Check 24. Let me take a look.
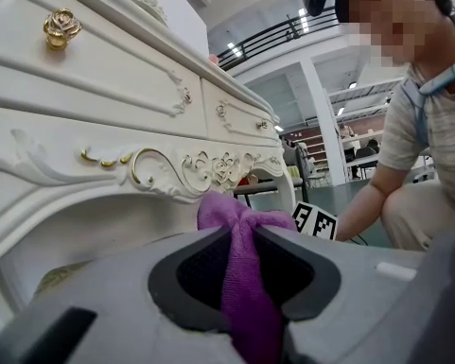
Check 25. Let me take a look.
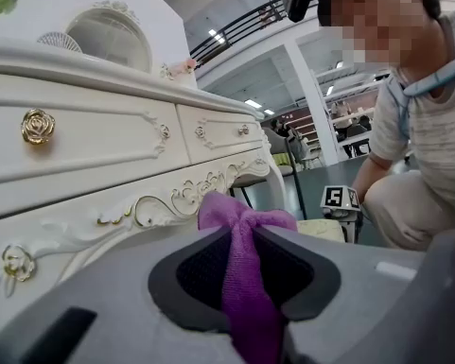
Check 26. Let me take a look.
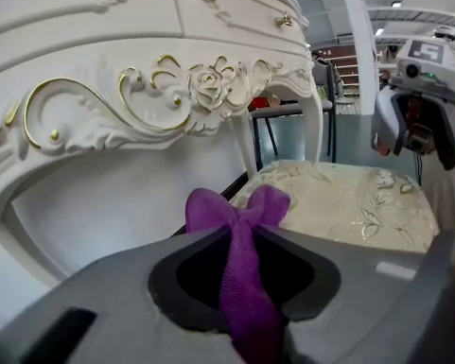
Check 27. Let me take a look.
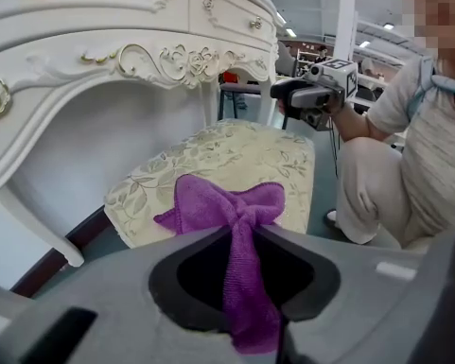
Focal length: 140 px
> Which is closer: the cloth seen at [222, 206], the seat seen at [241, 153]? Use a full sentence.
Between the cloth seen at [222, 206] and the seat seen at [241, 153], the lens is nearest to the cloth.
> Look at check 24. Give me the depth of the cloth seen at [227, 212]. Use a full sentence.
Looking through the camera, the cloth seen at [227, 212] is about 12.6 cm away.
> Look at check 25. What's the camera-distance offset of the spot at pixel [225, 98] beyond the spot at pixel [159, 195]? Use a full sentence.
The range offset of the spot at pixel [225, 98] beyond the spot at pixel [159, 195] is 14.6 cm.
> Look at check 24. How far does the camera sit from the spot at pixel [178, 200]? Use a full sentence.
In camera coordinates, the spot at pixel [178, 200] has a depth of 16.4 cm.
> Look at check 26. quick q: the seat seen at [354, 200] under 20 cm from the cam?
yes
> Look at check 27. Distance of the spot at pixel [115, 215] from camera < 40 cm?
yes
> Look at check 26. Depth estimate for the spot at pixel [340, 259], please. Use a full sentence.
In camera coordinates, the spot at pixel [340, 259] has a depth of 5.1 cm.
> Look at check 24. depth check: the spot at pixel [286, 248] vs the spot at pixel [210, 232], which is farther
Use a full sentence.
Depth comparison of the spot at pixel [286, 248] and the spot at pixel [210, 232]: the farther is the spot at pixel [210, 232].
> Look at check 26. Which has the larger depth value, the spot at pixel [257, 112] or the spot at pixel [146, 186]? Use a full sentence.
Comparing the spot at pixel [257, 112] with the spot at pixel [146, 186], the object at greater depth is the spot at pixel [257, 112].
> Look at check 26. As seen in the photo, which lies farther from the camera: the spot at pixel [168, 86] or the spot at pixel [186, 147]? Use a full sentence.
Of the spot at pixel [168, 86] and the spot at pixel [186, 147], the one farther from the camera is the spot at pixel [186, 147].
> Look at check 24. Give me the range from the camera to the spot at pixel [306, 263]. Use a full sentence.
In camera coordinates, the spot at pixel [306, 263] has a depth of 6.0 cm.
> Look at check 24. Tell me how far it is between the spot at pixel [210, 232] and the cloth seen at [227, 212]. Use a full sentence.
The real-world distance between the spot at pixel [210, 232] and the cloth seen at [227, 212] is approximately 2.5 cm.
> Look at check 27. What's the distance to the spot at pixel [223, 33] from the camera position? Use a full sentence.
The camera is separated from the spot at pixel [223, 33] by 19.2 cm.
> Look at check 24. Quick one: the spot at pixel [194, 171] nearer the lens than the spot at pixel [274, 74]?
yes
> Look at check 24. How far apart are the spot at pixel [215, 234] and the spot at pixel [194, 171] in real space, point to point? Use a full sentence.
From the spot at pixel [215, 234] to the spot at pixel [194, 171] it is 9.5 cm.
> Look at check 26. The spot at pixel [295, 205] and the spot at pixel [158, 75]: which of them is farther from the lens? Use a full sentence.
Of the spot at pixel [295, 205] and the spot at pixel [158, 75], the one with the larger depth is the spot at pixel [295, 205].
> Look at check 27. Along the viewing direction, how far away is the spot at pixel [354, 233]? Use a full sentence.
The camera is separated from the spot at pixel [354, 233] by 44.9 cm.
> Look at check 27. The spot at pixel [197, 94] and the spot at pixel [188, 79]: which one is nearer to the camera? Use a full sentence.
From the camera's viewpoint, the closer of the spot at pixel [197, 94] and the spot at pixel [188, 79] is the spot at pixel [188, 79].
